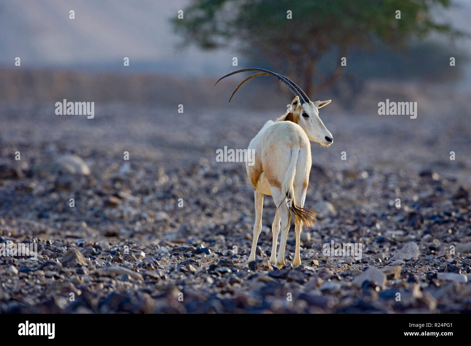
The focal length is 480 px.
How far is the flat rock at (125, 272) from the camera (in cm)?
501.2
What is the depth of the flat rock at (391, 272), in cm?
502.3
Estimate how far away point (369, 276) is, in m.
4.586
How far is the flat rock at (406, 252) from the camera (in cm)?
635.5
